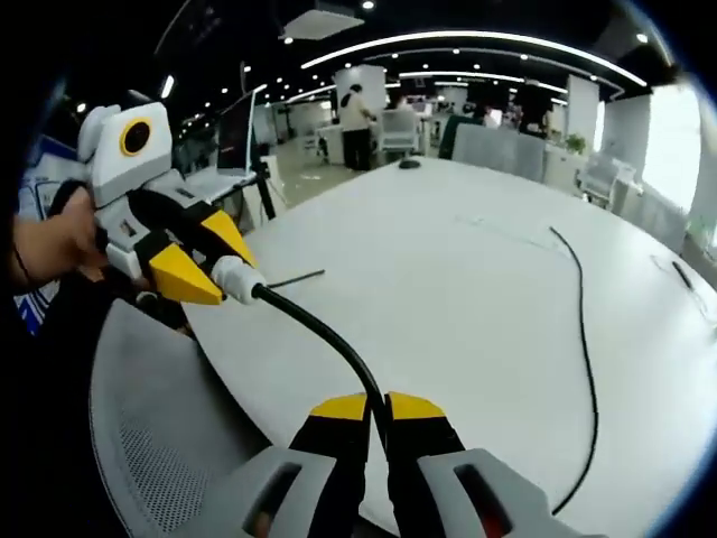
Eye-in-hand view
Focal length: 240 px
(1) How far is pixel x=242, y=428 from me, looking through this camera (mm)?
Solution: 223
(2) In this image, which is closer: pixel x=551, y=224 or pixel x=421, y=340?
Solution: pixel x=421, y=340
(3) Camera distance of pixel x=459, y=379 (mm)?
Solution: 247
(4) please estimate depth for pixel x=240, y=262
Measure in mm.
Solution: 121
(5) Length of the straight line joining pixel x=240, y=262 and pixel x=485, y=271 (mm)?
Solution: 386
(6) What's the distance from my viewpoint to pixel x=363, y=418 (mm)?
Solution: 79
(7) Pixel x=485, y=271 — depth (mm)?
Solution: 387
